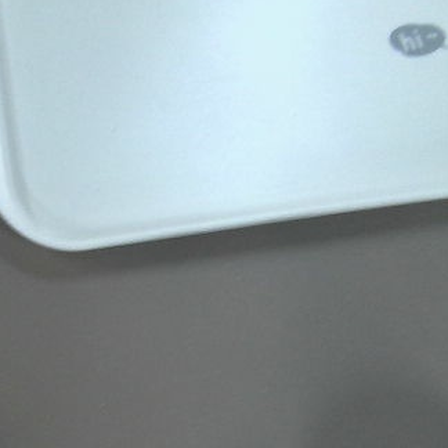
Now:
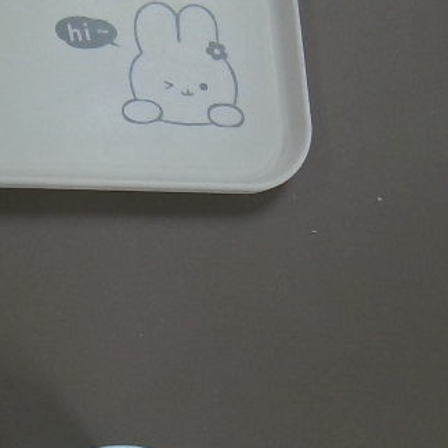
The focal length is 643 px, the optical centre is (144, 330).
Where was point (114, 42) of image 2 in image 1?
[444, 44]
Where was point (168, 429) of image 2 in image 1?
out of view
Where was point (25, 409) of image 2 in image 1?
[433, 421]
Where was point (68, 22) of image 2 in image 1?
[400, 32]
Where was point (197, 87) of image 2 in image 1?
out of view
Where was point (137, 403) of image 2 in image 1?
out of view
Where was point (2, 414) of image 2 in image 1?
[413, 427]
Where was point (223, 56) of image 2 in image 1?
out of view
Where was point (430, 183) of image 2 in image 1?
out of view
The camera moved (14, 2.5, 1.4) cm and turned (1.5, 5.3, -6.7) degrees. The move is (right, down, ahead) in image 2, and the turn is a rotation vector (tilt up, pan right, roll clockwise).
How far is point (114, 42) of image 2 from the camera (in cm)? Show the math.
Same point in image 1: (444, 44)
Lens distortion: small
Corrected for the turn = (444, 44) rotated by (-1.5, -5.3, 6.7) degrees = (400, 106)
Shift in x = 400 − 114 = 286 px
Pixels from centre = 400 − 144 = 256 px
Depth = (focal length × move right − pixels from centre × move ahead) / shift = (643 × 14 − 256 × 1.4) / 286 = (9002 − 358.4) / 286 = 8643.6 / 286 = 30.2 cm
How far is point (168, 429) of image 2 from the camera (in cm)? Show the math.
Same point in image 1: out of view, so can't triangulate
Depth ≈ 27.9 cm
